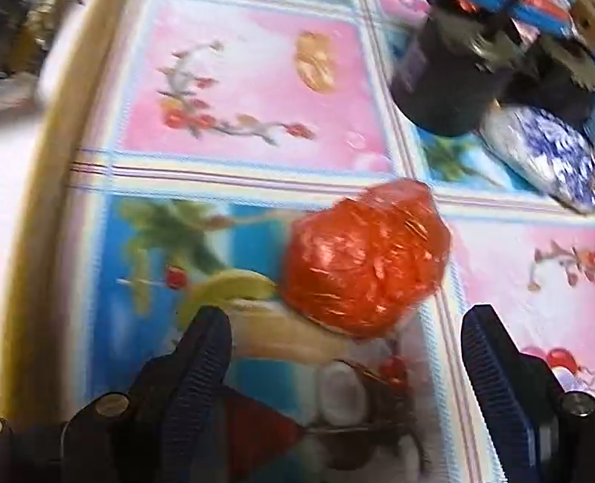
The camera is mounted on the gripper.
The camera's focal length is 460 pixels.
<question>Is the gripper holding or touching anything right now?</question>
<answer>No, the gripper is open and not holding anything.</answer>
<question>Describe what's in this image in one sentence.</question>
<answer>A shiny red-orange wrapped lump sits on a colorful patterned tablecloth between two black gripper fingers, with black containers and a blue-and-white item at the upper right.</answer>
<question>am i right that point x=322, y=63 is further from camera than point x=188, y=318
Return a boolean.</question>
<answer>True</answer>
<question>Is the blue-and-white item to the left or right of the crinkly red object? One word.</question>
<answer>Right</answer>
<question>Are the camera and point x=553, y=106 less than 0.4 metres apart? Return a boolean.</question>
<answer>True</answer>
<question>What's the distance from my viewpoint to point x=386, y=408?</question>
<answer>0.160 metres.</answer>
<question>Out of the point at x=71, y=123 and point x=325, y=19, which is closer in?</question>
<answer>The point at x=71, y=123.</answer>
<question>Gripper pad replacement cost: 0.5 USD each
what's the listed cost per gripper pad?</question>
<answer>0.5 USD each</answer>
